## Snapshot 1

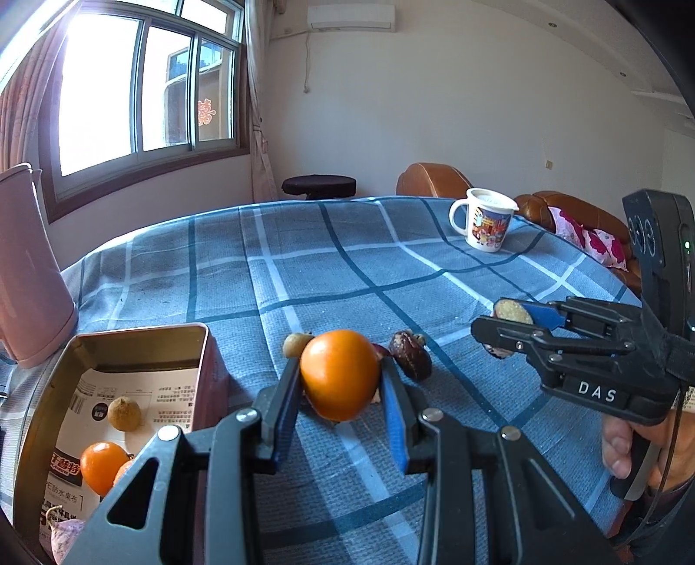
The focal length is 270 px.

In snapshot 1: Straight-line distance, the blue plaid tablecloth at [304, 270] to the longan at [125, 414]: 10.2 inches.
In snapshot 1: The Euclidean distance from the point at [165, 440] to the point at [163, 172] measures 60.6 inches.
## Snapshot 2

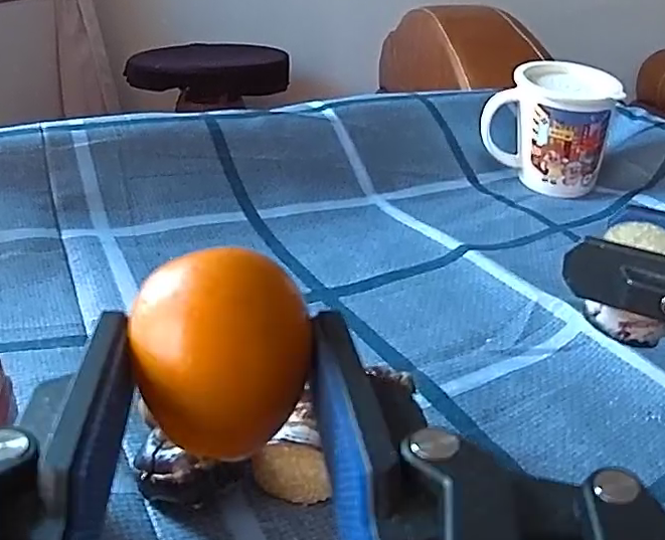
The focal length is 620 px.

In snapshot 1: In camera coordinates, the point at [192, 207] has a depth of 55.6 inches.
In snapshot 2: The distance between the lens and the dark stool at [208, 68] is 76.9 inches.
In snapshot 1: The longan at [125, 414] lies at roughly 4.9 inches from the camera.
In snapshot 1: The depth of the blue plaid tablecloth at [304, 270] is 13.0 inches.
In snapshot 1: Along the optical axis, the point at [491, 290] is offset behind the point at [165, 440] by 9.9 inches.
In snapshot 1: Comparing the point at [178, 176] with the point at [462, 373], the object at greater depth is the point at [178, 176].
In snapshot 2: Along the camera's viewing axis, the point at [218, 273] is 4.2 inches out.
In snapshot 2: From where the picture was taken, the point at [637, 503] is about 2.8 inches away.
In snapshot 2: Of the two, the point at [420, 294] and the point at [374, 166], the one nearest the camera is the point at [420, 294].
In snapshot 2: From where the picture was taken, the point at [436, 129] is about 21.0 inches away.
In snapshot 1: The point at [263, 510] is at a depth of 4.2 inches.
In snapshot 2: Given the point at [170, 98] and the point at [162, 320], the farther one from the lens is the point at [170, 98].
